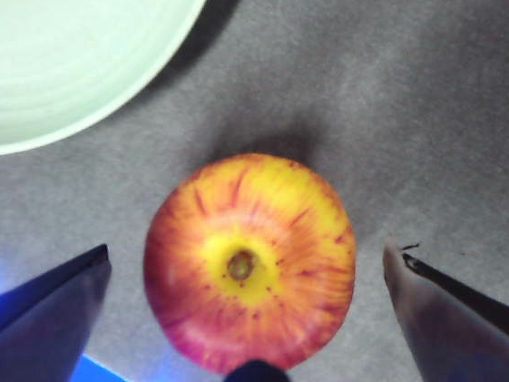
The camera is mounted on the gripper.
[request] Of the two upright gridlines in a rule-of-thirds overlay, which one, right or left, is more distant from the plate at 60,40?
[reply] right
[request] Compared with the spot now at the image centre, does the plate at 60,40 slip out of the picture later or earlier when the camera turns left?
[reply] later
